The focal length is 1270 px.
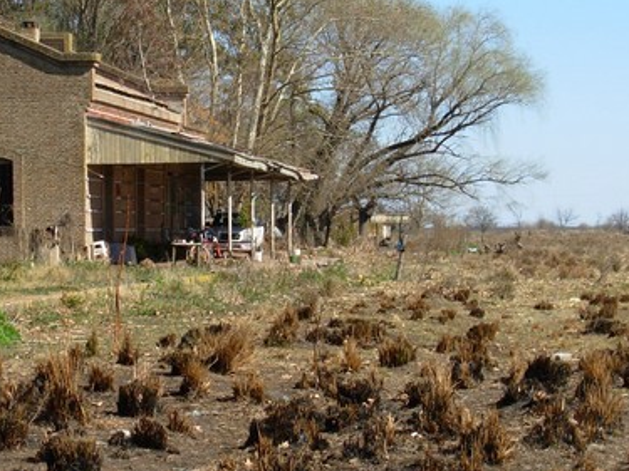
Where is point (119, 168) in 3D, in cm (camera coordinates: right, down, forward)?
(-528, -183, 3433)

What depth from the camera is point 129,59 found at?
48.0 m

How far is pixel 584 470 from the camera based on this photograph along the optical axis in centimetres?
831

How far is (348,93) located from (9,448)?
136 feet

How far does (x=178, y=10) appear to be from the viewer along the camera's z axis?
44914 mm

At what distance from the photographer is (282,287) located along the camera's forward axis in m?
23.2

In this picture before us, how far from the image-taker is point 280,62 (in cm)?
4550

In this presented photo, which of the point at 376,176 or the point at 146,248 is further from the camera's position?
the point at 376,176

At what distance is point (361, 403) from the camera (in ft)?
35.3

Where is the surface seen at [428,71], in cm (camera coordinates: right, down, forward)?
(457, -662, 5188)

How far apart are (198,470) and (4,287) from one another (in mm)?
13359

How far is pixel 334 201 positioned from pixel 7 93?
21327 millimetres

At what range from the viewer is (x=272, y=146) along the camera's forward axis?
45859 mm

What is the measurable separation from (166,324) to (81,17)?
117 ft

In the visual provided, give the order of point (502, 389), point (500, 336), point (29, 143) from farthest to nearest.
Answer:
point (29, 143) → point (500, 336) → point (502, 389)

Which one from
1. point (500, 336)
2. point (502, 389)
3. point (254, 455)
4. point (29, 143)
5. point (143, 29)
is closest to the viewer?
point (254, 455)

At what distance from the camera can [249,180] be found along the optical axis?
37008 mm

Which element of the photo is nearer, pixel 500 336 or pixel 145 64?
pixel 500 336

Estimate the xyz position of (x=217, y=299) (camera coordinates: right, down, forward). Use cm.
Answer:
(-154, 101, 2011)

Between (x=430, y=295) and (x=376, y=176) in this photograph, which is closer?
(x=430, y=295)

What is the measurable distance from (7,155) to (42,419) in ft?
75.6

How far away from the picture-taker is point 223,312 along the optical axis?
1849 centimetres

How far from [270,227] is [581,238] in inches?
1041
